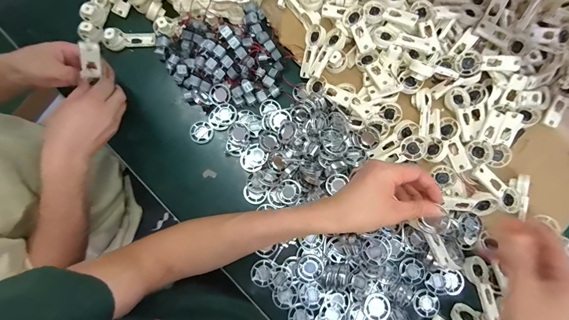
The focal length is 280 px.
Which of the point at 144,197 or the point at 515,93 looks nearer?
the point at 515,93

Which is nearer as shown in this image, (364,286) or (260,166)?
(364,286)

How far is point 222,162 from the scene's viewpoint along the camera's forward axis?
50.5 centimetres

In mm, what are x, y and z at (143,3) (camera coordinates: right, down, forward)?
(-278, -310, 560)

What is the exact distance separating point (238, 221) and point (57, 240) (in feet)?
0.88

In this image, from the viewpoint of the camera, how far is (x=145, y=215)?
2.093 ft

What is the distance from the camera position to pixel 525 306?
0.941 feet

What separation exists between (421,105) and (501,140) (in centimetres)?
13.9

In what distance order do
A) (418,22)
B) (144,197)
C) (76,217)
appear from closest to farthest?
(76,217) → (418,22) → (144,197)

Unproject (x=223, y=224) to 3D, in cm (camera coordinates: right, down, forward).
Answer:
(-8.4, 8.9, 39.1)

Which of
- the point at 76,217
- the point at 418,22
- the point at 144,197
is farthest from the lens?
the point at 144,197

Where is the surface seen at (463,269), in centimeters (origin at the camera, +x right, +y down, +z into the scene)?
(28.6, 17.5, 44.1)

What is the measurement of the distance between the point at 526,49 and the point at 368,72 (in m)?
0.26

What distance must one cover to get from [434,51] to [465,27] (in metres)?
0.08

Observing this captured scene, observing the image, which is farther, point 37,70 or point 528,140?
point 528,140

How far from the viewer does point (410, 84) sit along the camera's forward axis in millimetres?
473

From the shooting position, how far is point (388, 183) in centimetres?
33.2

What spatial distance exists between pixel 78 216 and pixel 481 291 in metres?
0.62

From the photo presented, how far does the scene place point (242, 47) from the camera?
50.2 centimetres

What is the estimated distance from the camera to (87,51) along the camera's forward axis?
0.41 m

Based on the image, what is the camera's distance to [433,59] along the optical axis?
0.50m

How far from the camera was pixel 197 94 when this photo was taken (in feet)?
1.68

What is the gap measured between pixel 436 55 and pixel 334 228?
374 millimetres
